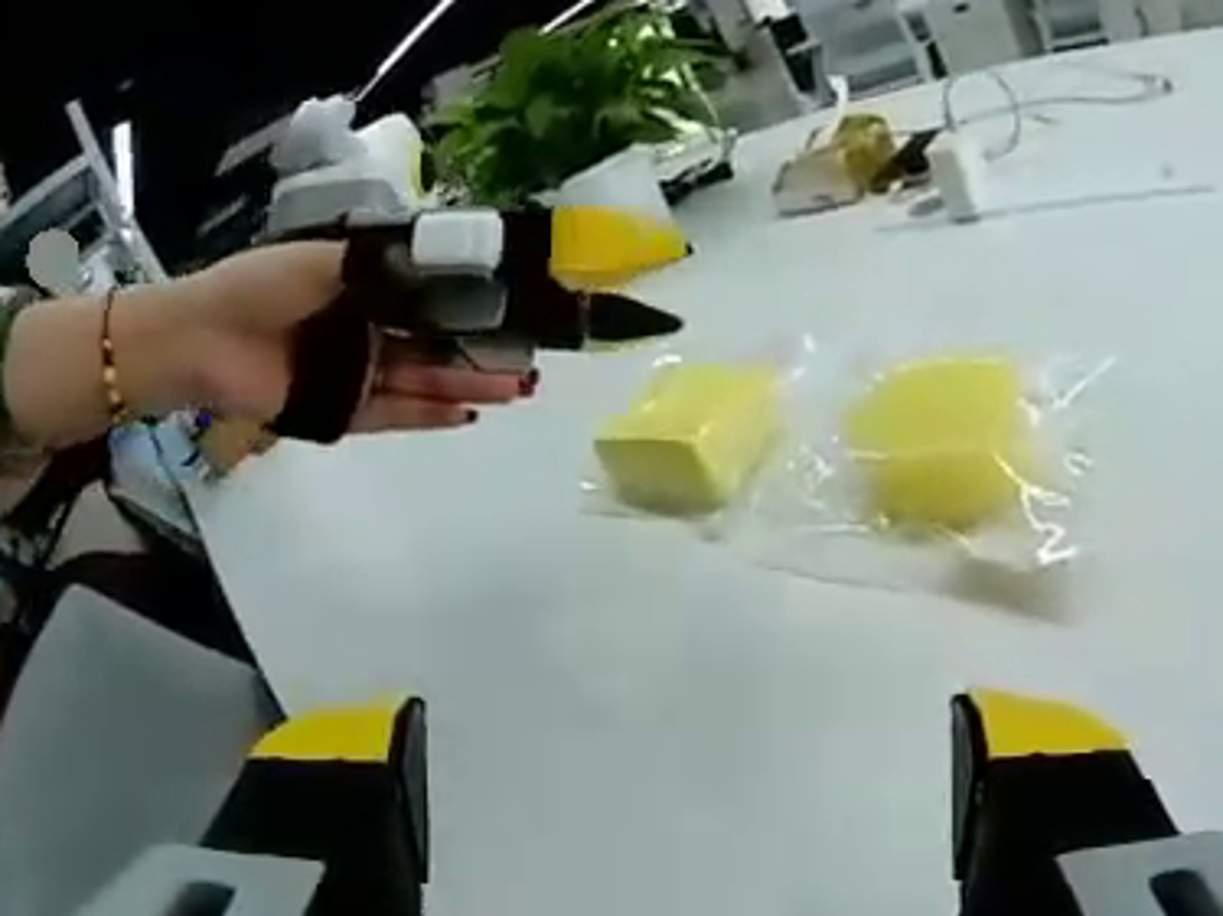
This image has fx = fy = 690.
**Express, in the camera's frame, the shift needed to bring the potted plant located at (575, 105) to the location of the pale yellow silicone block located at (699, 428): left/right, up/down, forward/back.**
0.139 m to the right / 0.370 m down / 0.419 m back

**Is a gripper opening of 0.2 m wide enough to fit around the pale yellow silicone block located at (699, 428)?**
Yes

